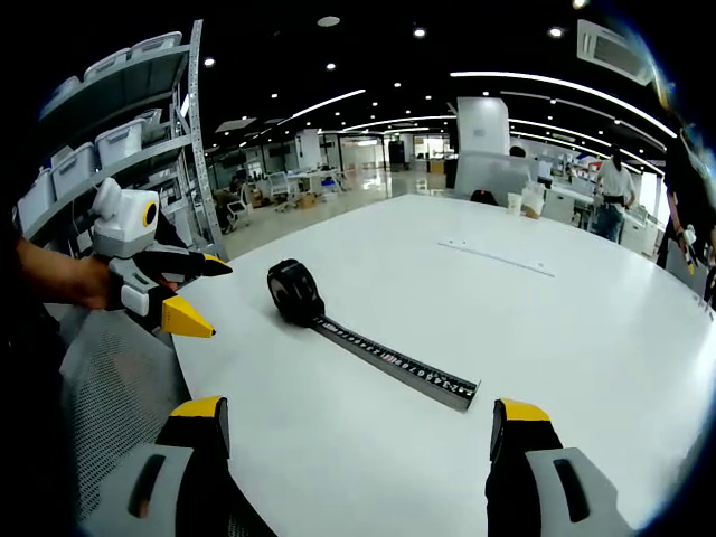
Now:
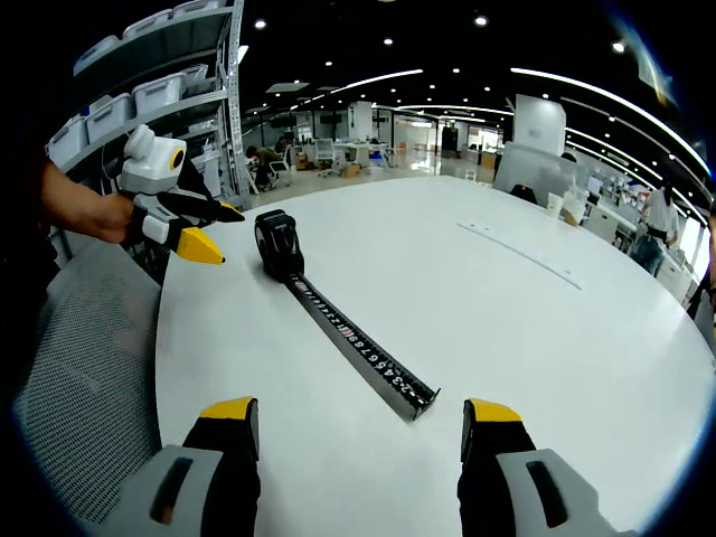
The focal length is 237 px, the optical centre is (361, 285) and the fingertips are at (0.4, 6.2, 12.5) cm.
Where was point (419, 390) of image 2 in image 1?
[465, 386]
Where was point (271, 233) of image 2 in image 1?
[293, 284]
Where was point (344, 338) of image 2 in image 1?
[390, 364]
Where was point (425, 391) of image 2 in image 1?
[469, 385]
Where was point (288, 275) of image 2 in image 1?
[312, 320]
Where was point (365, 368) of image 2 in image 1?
[416, 383]
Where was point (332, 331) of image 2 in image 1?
[377, 361]
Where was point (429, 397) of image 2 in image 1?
[473, 389]
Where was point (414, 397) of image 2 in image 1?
[463, 392]
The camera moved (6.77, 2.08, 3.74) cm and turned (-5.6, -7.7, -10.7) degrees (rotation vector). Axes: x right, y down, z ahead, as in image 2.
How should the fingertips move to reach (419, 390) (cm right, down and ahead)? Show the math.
Match in image 1: (465, 386)
Lens distortion: too large to triangulate
Depth ≈ 16.7 cm
Right of the camera ≈ 4.5 cm
Down from the camera ≈ 8.2 cm
From the fingertips = (right, down, depth) − fingertips = (4.5, 8.2, 16.7) − (0.4, 6.2, 12.5) = (4.1, 2.0, 4.2) cm
Between the fingers? no
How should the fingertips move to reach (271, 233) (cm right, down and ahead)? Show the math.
Match in image 1: (293, 284)
Lens distortion: too large to triangulate
Depth ≈ 28.5 cm
Right of the camera ≈ -11.7 cm
Down from the camera ≈ -6.7 cm
From the fingertips = (right, down, depth) − fingertips = (-11.7, -6.7, 28.5) − (0.4, 6.2, 12.5) = (-12.1, -12.9, 16.0) cm
Between the fingers? no
